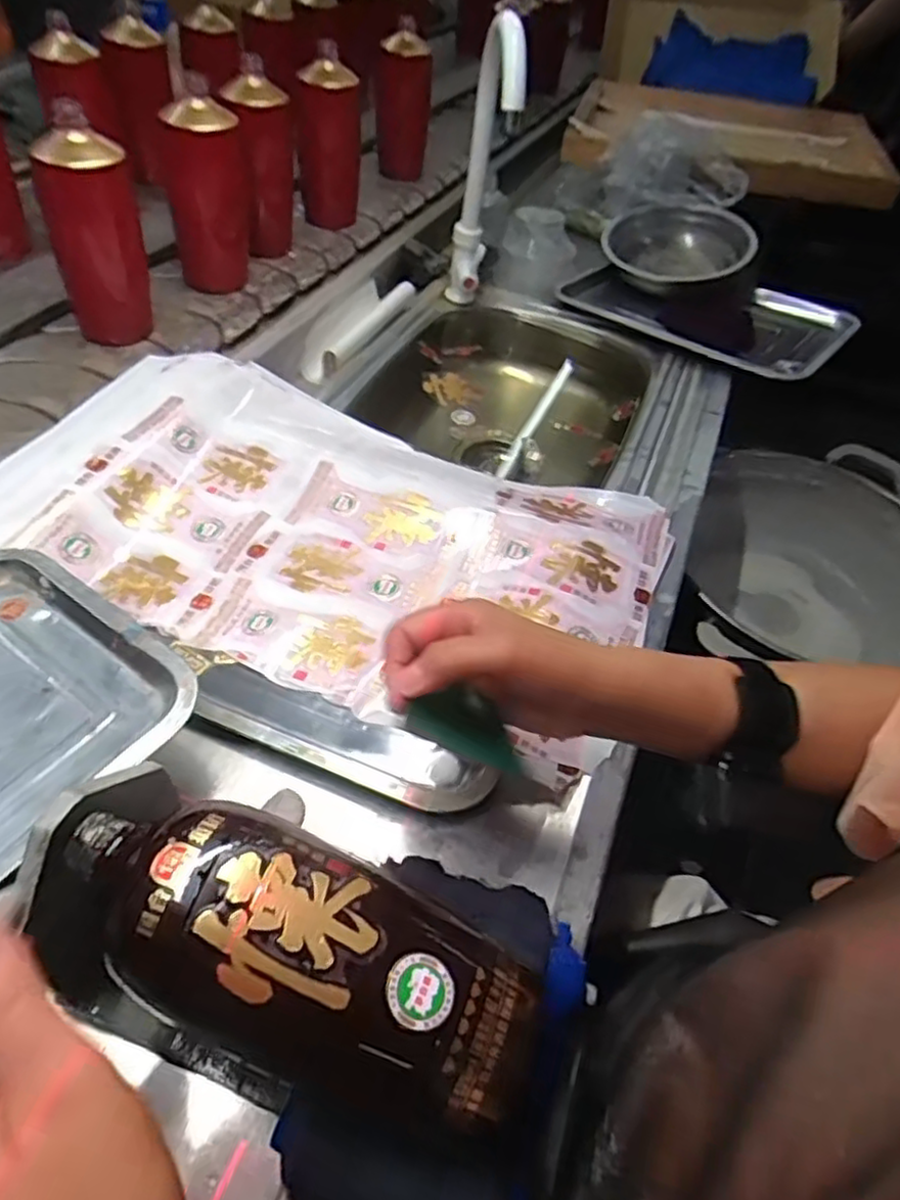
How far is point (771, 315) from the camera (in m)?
0.937
